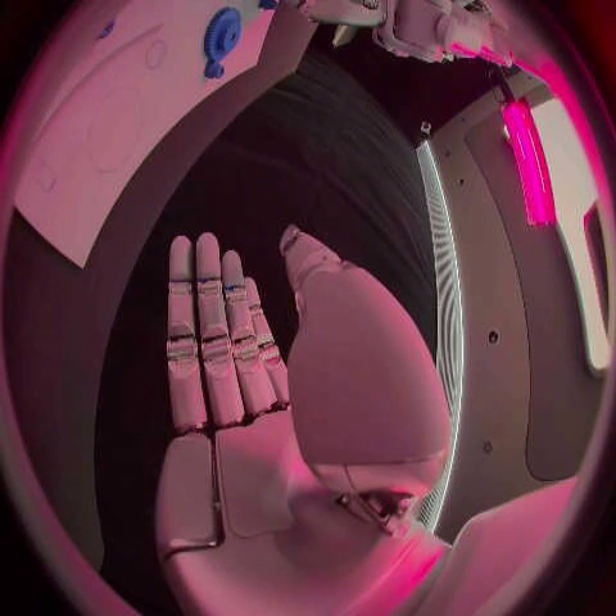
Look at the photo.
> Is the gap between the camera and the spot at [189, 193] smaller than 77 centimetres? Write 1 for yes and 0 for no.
1
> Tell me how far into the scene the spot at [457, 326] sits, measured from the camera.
104.6 centimetres
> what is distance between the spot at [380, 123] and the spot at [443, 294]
144.0 centimetres
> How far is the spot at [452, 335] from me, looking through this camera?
103.4 centimetres
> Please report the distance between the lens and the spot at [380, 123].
126.0 centimetres
